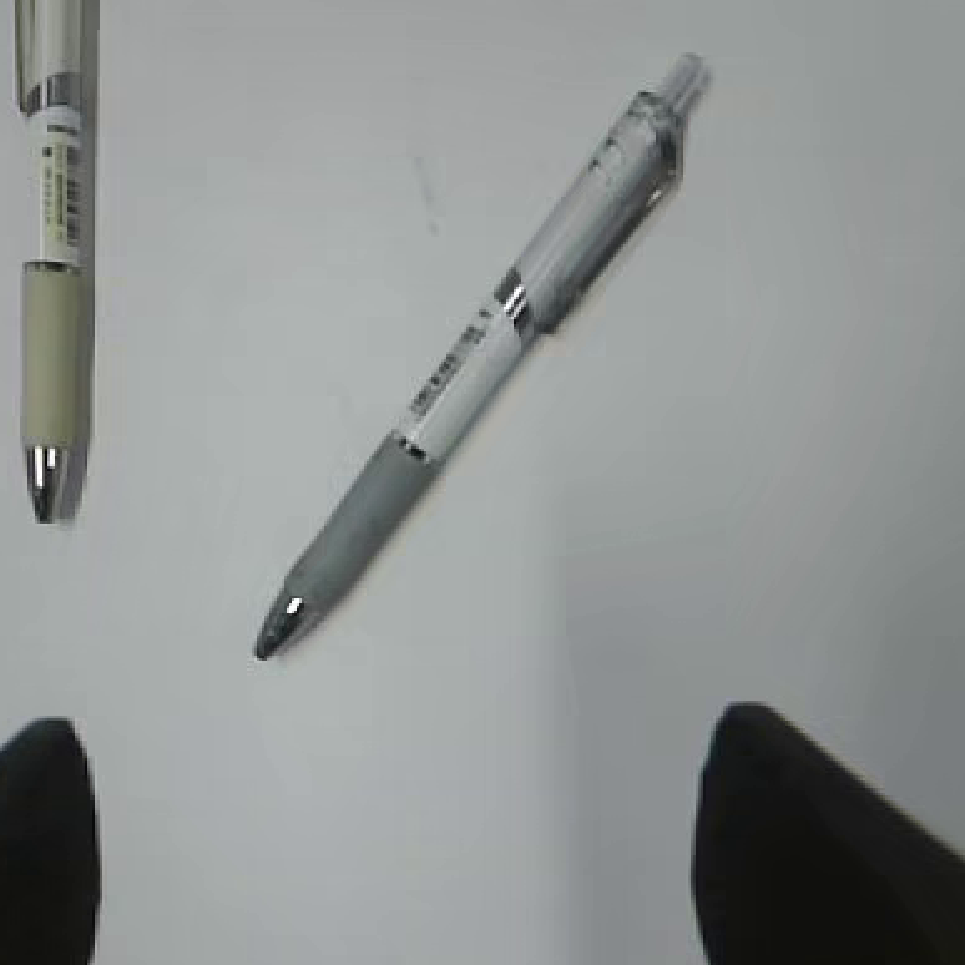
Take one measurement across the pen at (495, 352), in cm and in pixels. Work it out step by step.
Real size ≈ 14.4 cm
Edges: (267, 657), (707, 71)
Size in the image = √((707 − 267)² + (657 − 71)²) = 733 px
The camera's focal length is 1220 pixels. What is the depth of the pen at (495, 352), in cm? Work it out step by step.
Depth = focal length × real size ÷ size in the image = 1220 × 14.4 ÷ 733 = 24.0 cm
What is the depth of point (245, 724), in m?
0.25
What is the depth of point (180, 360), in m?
0.26
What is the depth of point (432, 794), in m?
0.25
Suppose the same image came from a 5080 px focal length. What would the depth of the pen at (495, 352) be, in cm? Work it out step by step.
Depth = focal length × real size ÷ size in the image = 5080 × 14.4 ÷ 733 = 99.8 cm
